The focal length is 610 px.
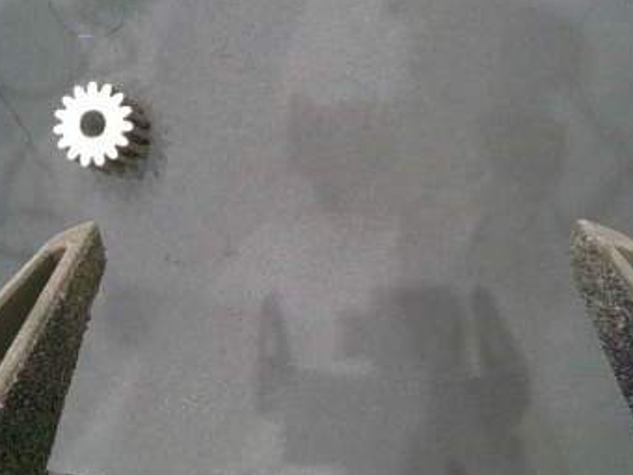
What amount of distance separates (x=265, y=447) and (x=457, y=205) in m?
0.153

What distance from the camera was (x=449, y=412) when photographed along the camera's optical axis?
0.290m

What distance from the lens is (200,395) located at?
11.99 inches

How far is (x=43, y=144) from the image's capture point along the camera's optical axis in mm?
324

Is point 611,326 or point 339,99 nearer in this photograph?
point 611,326

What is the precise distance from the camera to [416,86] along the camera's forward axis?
0.303 meters

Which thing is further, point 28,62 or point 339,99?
point 28,62

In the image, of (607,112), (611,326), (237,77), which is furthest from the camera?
(237,77)

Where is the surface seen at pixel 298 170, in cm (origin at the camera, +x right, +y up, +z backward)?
(-1.0, 3.3, -30.7)

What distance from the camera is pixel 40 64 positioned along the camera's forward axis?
32.7cm

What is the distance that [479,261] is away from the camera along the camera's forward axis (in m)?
0.293

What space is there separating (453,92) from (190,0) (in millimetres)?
144

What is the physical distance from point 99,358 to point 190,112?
0.138 meters

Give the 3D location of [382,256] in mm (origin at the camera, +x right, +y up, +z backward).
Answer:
(32, -9, -299)

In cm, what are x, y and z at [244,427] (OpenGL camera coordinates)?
(-3.7, -9.7, -30.1)

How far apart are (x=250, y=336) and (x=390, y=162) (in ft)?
0.364

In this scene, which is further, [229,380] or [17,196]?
[17,196]

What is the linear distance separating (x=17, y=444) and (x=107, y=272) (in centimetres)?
24.3

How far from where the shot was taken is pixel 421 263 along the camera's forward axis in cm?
29.7

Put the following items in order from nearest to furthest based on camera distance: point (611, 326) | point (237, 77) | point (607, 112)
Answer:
point (611, 326), point (607, 112), point (237, 77)

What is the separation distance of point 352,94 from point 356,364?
0.439 feet

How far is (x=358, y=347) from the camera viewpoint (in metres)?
0.297

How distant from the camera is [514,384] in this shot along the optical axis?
28.8 centimetres
